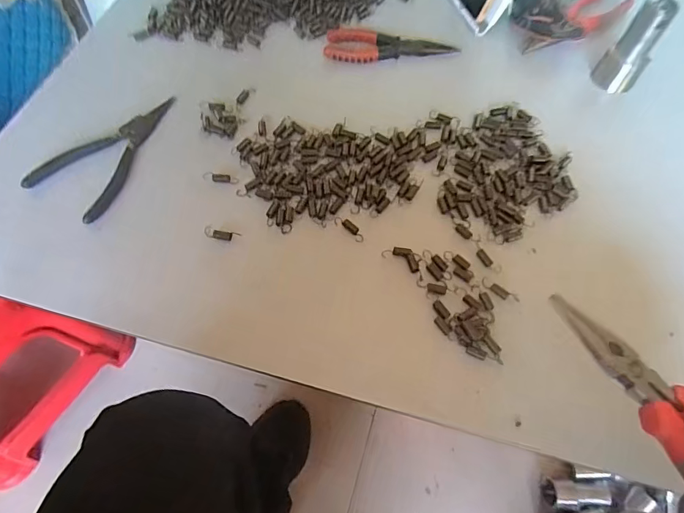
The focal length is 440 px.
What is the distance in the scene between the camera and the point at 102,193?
433mm

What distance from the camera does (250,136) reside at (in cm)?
46.9

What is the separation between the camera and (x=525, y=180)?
17.76 inches

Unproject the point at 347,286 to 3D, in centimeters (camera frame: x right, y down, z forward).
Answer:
(0.6, 2.8, 41.4)

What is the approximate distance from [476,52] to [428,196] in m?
0.239

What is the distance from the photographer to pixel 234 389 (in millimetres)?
774

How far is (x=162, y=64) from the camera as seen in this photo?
0.511 m

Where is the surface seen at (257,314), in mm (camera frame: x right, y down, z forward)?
(-76, 53, 401)

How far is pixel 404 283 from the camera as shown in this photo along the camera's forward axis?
0.405m

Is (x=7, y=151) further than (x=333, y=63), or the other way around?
(x=333, y=63)

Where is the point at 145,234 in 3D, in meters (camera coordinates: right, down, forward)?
(-0.187, -0.021, 0.423)

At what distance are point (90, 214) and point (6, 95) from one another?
0.527 m

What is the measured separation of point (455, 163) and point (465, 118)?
6.3 centimetres

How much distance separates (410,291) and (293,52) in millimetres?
323

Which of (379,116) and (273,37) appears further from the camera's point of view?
(273,37)

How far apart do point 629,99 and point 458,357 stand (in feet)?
1.323

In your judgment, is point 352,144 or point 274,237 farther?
point 352,144

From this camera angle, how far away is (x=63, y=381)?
0.699m

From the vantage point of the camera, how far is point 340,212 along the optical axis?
0.434 m

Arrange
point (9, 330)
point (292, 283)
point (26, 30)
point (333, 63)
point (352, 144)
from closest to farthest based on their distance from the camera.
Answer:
point (292, 283) < point (352, 144) < point (333, 63) < point (9, 330) < point (26, 30)

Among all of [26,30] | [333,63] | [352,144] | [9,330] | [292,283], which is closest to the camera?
[292,283]

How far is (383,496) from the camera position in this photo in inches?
28.01

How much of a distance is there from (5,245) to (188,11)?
13.55 inches
